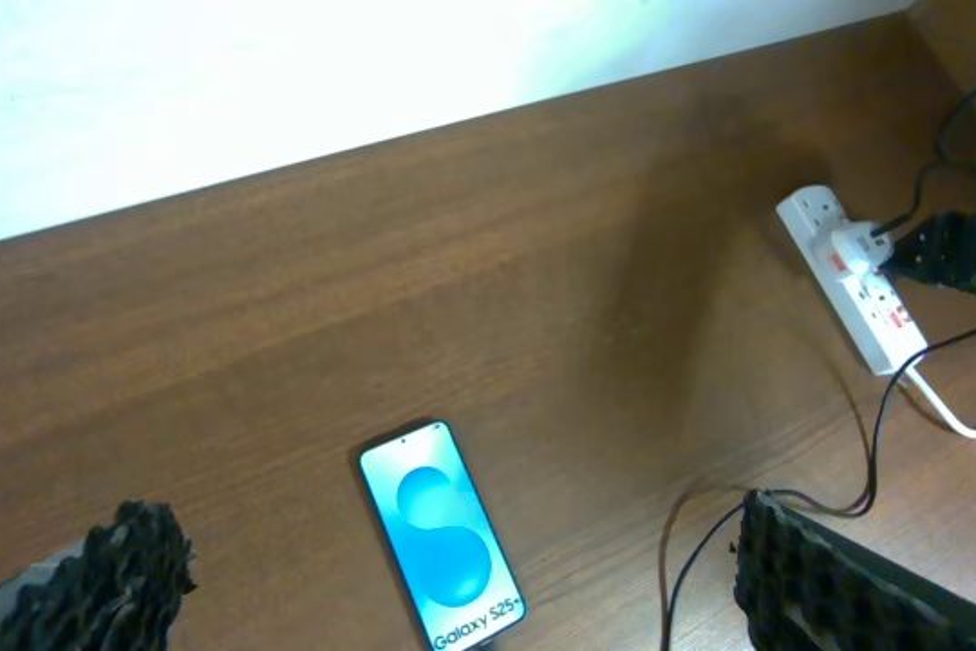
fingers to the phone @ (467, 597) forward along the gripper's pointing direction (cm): 22.4
